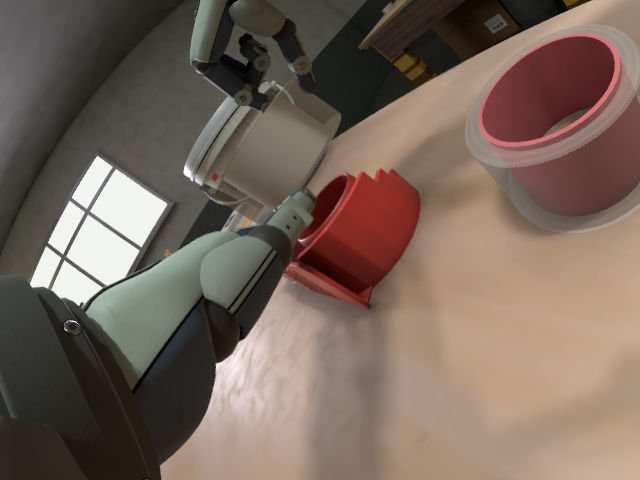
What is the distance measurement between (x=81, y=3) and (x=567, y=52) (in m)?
3.23

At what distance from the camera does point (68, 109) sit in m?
2.51

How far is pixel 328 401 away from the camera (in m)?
0.19

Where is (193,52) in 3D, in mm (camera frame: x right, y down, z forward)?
(-84, -125, 174)

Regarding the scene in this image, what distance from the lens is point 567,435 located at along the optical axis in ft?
0.23

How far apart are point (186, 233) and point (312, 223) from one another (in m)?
3.38

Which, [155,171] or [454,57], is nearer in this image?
[454,57]

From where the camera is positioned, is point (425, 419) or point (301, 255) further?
point (301, 255)

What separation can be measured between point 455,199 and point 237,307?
174 millimetres

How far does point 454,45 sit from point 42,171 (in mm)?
4426

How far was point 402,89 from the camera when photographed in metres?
3.24

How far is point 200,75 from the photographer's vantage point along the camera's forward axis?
330.6cm

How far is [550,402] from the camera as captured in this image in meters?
0.08

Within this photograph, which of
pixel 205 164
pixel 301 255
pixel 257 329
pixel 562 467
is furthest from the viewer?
pixel 205 164

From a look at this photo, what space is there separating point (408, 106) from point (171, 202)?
338.0cm

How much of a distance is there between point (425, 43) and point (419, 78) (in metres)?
2.27

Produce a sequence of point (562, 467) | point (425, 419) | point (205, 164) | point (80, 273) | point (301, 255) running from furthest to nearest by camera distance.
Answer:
point (80, 273) > point (205, 164) > point (301, 255) > point (425, 419) > point (562, 467)

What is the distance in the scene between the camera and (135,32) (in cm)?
273.3

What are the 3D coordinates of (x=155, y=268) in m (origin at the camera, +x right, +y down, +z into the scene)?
(-0.046, 0.008, 0.081)

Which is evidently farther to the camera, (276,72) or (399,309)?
(276,72)

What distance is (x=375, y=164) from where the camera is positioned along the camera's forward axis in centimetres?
37.0

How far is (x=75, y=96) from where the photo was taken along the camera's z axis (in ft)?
8.16

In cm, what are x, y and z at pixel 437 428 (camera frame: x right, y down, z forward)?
(5.2, 8.4, 11.8)
